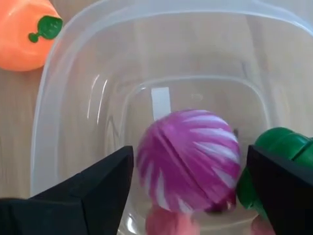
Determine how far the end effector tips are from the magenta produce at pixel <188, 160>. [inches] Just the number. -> 1.3
